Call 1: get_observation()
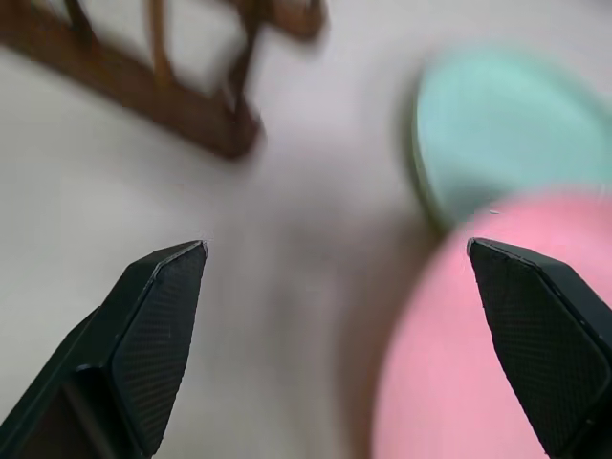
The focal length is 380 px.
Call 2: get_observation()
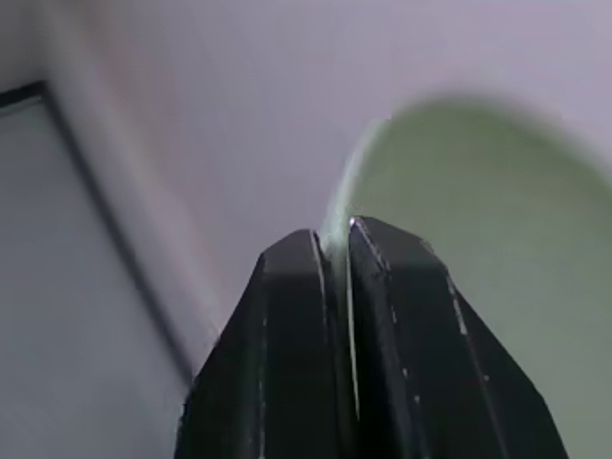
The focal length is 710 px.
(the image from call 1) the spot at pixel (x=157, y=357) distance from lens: 2.7 inches
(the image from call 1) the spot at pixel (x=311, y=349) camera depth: 6.4 inches
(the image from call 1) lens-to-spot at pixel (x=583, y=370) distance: 2.4 inches
